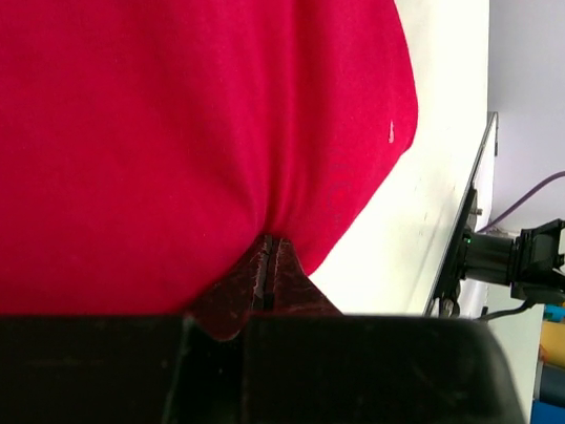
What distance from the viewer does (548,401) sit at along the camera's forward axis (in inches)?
81.74

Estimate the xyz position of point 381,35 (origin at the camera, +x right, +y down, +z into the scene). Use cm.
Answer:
(5.2, -9.2, 21.1)

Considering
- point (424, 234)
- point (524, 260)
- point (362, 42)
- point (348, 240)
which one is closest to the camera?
point (362, 42)

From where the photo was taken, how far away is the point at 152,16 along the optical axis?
0.316 ft

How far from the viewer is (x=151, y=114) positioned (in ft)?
0.333

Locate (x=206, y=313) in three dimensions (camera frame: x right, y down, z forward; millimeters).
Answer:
(-15, 20, 82)

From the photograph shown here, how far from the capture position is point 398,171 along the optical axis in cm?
29.7

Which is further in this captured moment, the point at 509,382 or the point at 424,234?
the point at 424,234

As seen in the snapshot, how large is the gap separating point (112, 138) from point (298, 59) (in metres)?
0.087

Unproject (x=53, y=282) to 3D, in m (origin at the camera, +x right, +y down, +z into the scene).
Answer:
(-0.050, 0.015, 0.090)

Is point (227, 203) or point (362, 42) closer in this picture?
point (227, 203)

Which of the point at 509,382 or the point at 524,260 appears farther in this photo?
the point at 524,260

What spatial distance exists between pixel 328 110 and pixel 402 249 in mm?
197

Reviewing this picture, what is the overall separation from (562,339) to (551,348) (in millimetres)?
95

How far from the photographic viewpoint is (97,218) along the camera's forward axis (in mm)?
95

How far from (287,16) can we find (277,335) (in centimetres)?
14.1

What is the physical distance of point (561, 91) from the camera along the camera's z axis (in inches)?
24.20

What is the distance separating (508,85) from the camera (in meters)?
0.642

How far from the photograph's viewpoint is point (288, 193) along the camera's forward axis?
155 mm

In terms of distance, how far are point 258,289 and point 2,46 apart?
0.071 metres

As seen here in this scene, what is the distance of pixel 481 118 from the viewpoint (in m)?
0.578

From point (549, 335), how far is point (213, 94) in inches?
111.20

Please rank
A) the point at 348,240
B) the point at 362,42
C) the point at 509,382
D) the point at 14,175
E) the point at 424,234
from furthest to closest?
the point at 424,234, the point at 348,240, the point at 362,42, the point at 14,175, the point at 509,382
